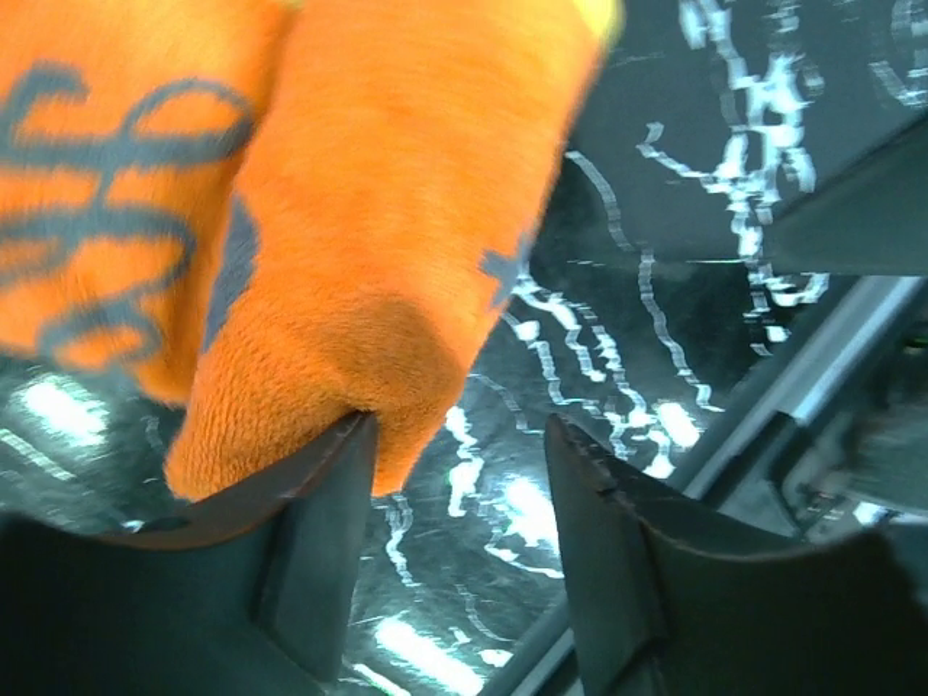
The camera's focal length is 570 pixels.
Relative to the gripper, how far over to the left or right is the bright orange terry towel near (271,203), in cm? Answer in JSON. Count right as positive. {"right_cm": -4.3}
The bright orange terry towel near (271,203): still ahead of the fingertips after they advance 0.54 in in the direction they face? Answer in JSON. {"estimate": true}
